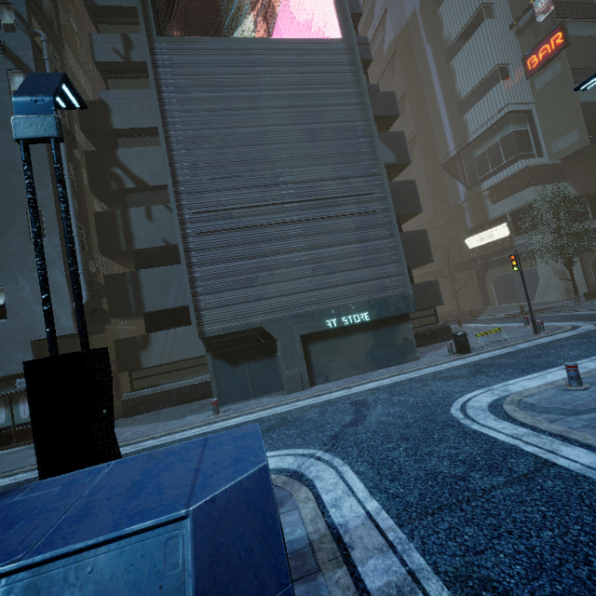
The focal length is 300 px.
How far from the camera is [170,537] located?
5.22 feet

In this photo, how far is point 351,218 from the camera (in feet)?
42.9

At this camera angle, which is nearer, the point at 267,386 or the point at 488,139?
the point at 267,386

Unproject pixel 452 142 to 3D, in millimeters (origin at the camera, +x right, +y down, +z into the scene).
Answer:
(17180, -17388, 33219)

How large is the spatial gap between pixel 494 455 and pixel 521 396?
9.95ft

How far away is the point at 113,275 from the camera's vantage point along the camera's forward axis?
540 inches

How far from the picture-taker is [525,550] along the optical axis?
322cm

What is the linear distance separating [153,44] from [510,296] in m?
34.0

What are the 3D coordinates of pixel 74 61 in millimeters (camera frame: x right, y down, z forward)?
(-15994, -16859, 21281)

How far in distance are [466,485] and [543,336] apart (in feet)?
40.1

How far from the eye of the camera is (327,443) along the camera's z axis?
22.3ft

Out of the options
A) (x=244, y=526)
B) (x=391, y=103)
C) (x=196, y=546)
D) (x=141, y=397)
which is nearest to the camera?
(x=196, y=546)

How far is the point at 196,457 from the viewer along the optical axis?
2.37m

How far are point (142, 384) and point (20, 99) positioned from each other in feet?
42.1

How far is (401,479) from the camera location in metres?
4.92

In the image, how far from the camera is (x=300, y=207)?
41.5ft

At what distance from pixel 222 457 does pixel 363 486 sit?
365 cm

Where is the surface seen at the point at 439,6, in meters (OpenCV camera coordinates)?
(15.19, -31.34, 32.09)

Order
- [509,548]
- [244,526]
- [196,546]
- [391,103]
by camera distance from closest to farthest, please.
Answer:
[196,546], [244,526], [509,548], [391,103]

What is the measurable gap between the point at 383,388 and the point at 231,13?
39.1 meters

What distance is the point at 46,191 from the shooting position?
1215cm

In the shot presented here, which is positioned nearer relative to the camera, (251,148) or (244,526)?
(244,526)
